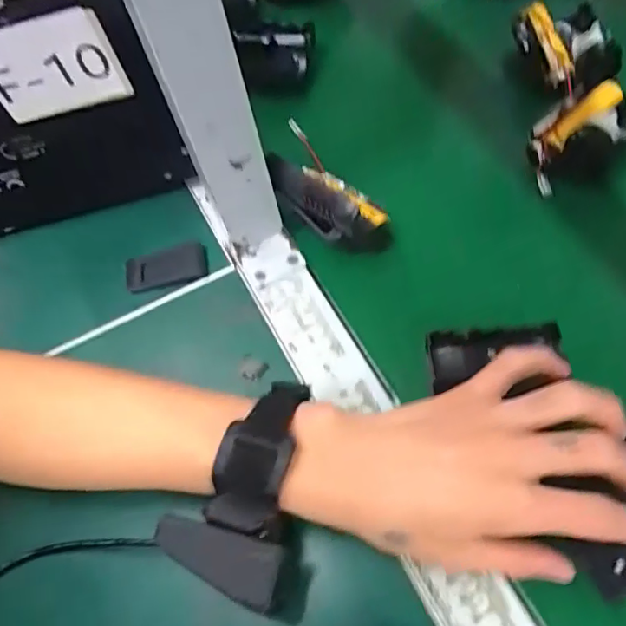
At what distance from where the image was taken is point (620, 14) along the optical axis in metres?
0.495

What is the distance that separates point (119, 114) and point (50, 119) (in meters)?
0.040

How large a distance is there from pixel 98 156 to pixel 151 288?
0.095 meters

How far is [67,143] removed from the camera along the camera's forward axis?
1.248ft

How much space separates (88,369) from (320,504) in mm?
146

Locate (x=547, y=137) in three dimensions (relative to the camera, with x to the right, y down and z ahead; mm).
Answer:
(172, -125, 392)

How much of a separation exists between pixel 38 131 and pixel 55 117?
0.016 m

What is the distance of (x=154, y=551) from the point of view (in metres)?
0.307

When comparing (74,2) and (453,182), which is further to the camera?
(453,182)

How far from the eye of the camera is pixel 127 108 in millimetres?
371

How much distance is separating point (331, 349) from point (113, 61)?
21.5 cm

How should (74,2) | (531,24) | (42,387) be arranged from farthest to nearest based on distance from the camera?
(531,24)
(74,2)
(42,387)

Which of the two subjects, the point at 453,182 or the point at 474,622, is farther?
the point at 453,182

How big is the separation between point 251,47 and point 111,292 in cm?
24.9

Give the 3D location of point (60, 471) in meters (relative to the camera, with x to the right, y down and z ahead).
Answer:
(-0.127, 0.082, 0.280)

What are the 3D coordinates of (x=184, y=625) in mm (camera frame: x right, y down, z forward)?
(-74, 181, 300)

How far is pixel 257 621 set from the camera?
303 mm

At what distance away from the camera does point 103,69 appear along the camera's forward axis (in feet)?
1.160

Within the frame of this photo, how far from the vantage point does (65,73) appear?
350 mm

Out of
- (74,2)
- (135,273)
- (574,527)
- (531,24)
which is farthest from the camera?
(531,24)

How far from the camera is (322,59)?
1.703ft

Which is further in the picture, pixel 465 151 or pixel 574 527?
pixel 465 151

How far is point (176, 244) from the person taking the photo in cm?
40.3
